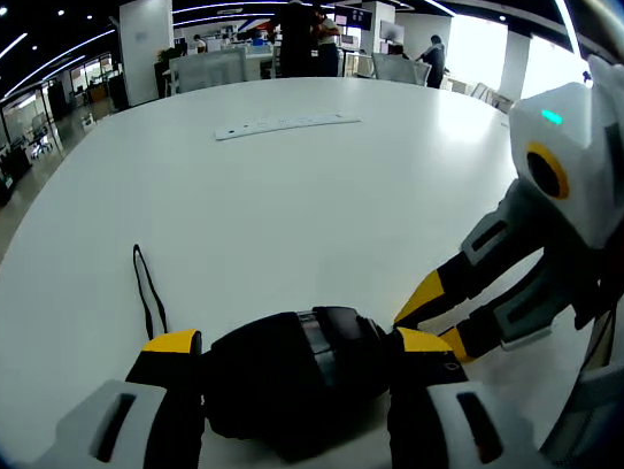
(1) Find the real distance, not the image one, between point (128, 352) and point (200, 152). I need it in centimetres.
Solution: around 31.2 centimetres
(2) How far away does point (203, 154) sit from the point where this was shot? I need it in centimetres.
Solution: around 33.7 centimetres
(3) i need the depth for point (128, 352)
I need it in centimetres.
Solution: around 12.7 centimetres
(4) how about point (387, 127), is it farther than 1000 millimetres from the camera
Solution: no
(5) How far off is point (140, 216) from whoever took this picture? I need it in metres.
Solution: around 0.230 metres
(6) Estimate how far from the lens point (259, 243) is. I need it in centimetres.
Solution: around 21.5 centimetres
